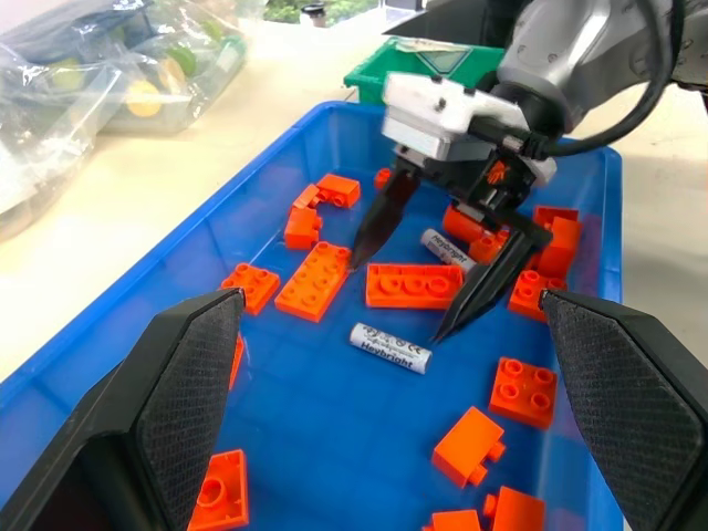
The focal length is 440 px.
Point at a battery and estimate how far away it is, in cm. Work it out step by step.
Location: (379, 343)
Edge pixels: (352, 332), (427, 363)
Apparent span = √((427 - 352)² + (363 - 332)²) = 81 px
True span ≈ 4.5 cm
Distance from the camera = focal length · true span / apparent span = 440 · 4.5 / 81 = 24.4 cm
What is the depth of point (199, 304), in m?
0.083
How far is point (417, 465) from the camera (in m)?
0.202
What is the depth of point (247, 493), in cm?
18.9
